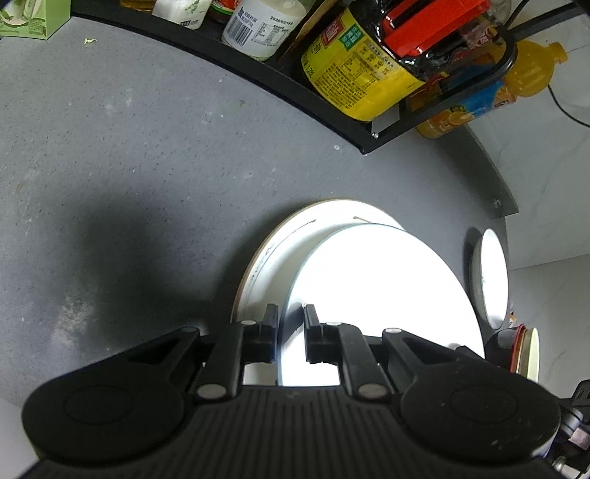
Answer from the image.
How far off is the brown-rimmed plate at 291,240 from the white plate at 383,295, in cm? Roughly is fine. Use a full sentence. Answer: The vector from the white plate at 383,295 to the brown-rimmed plate at 291,240 has a length of 10 cm.
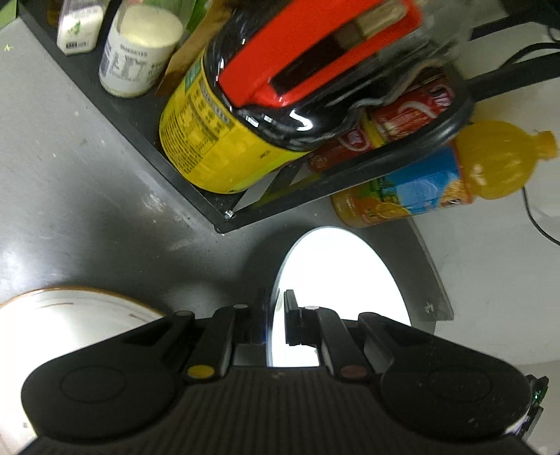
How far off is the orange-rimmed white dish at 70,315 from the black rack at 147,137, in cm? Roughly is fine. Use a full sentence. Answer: The vector from the black rack at 147,137 to the orange-rimmed white dish at 70,315 has a length of 13 cm.
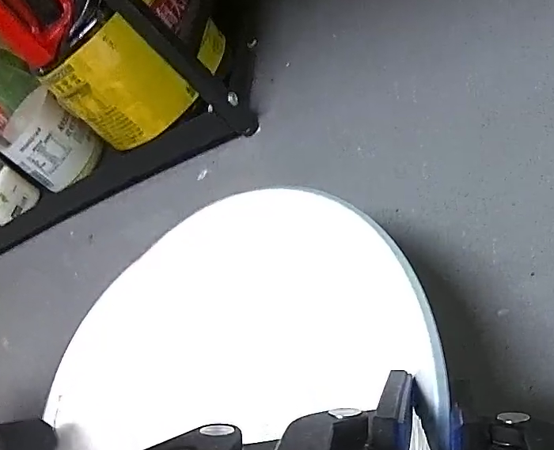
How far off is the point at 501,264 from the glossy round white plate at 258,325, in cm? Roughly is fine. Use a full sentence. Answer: The vector from the glossy round white plate at 258,325 to the point at 501,264 has a length of 9 cm.
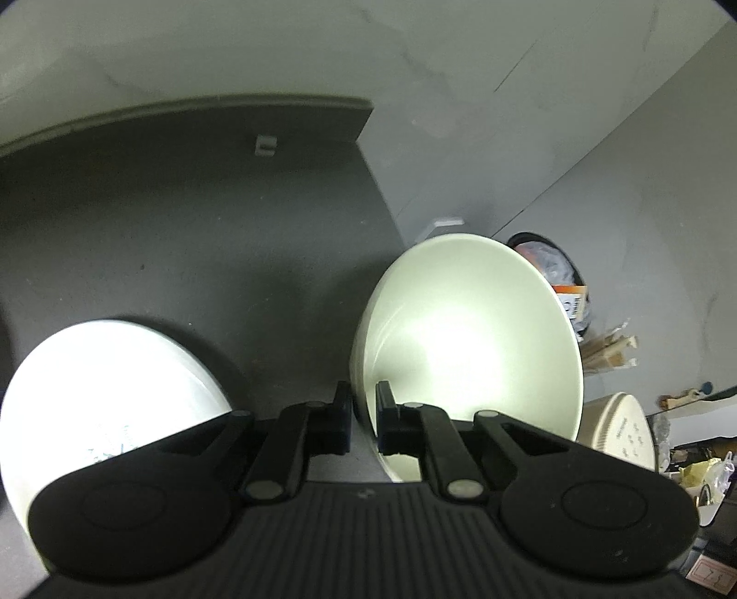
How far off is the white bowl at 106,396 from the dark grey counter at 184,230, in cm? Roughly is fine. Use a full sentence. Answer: The vector from the dark grey counter at 184,230 to the white bowl at 106,396 has a length of 13 cm.
